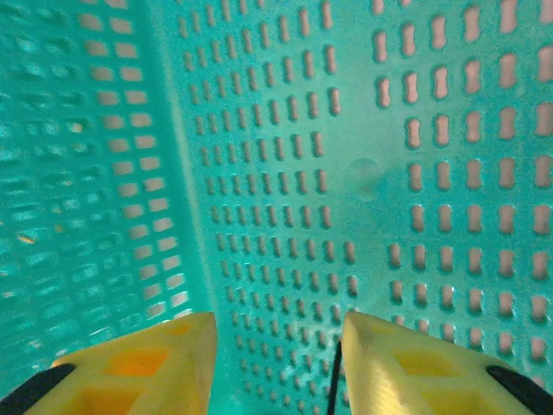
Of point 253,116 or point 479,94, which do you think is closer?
point 479,94

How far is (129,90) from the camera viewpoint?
16.0cm

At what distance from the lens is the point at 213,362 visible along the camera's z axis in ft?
0.31

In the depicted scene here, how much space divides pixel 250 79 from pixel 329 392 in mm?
147

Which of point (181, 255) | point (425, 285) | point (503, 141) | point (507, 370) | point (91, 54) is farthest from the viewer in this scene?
point (181, 255)

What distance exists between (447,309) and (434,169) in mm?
53

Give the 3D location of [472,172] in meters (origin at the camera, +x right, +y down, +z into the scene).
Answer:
(0.064, -0.011, 0.109)

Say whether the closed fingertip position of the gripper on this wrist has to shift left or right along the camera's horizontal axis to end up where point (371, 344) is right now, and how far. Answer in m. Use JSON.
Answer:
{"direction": "right", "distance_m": 0.019}

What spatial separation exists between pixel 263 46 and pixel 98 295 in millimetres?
132

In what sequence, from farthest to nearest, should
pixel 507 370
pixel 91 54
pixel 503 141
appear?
pixel 91 54, pixel 503 141, pixel 507 370

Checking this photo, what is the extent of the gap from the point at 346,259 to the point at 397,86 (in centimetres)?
7.0

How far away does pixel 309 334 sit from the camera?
0.16m

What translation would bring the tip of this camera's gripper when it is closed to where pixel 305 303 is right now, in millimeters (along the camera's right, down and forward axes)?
(13, 12, 67)

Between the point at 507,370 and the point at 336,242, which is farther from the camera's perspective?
the point at 336,242

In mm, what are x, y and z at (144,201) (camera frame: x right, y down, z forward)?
(-65, -3, 169)

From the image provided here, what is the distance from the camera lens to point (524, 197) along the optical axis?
0.10 m

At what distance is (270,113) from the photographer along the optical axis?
144mm

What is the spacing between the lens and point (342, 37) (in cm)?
12.0

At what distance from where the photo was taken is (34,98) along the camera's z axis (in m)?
0.14

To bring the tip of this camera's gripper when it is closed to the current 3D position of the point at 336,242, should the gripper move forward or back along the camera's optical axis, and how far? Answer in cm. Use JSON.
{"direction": "forward", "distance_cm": 4.9}

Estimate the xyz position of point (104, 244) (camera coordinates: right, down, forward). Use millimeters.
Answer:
(-79, 17, 157)

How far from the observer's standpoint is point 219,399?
0.20 metres

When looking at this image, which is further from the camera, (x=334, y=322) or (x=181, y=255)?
(x=181, y=255)

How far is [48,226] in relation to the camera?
0.461 ft

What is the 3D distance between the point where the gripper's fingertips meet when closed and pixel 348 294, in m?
0.06

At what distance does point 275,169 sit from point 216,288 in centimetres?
8.1

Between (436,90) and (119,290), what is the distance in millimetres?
158
